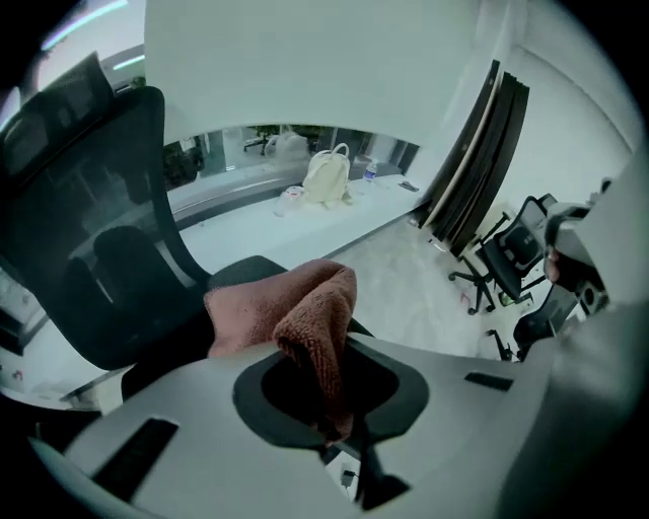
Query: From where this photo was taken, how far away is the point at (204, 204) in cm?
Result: 55.3cm.
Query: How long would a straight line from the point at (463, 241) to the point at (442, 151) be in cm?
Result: 95.6cm.
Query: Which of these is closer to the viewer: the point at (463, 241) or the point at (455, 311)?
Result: The point at (455, 311).
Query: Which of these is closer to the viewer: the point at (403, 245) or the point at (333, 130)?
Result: The point at (333, 130).
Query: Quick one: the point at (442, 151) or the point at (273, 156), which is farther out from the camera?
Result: The point at (442, 151).
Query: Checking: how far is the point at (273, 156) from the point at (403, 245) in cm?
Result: 125.1cm.
